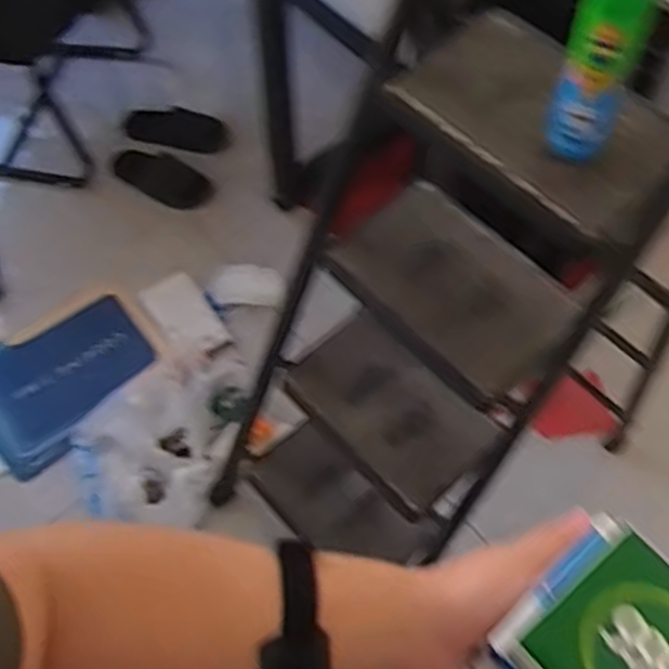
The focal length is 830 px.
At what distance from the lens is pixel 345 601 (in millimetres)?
442

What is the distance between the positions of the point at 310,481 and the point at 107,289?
0.68 m

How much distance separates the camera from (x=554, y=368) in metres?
0.91

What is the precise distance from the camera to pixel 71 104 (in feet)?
6.78

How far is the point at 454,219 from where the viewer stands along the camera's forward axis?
1050 mm

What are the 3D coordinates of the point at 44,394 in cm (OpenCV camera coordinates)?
(-59.3, 12.3, 169.1)

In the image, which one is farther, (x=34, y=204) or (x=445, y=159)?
(x=34, y=204)

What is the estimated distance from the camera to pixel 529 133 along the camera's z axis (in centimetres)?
86.7

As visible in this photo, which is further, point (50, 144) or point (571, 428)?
point (50, 144)

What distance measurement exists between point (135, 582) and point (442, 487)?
2.688 feet

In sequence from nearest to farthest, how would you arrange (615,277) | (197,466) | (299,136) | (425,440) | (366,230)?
(615,277) < (366,230) < (425,440) < (197,466) < (299,136)

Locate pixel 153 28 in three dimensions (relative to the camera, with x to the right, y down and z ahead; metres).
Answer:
(-0.474, -0.799, 2.132)

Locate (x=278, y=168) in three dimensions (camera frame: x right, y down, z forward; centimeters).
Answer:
(-12.5, -37.2, 184.1)

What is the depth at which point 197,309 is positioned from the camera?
1736 millimetres

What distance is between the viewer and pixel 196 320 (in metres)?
1.72

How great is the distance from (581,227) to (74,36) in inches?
63.78

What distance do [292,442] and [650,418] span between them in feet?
2.29

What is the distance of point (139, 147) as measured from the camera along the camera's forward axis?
1.93 meters

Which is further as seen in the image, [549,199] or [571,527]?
[549,199]

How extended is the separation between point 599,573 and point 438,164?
1038mm

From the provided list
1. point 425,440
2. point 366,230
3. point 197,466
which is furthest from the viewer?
point 197,466

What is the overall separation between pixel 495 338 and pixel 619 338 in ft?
0.78

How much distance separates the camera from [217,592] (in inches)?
16.58
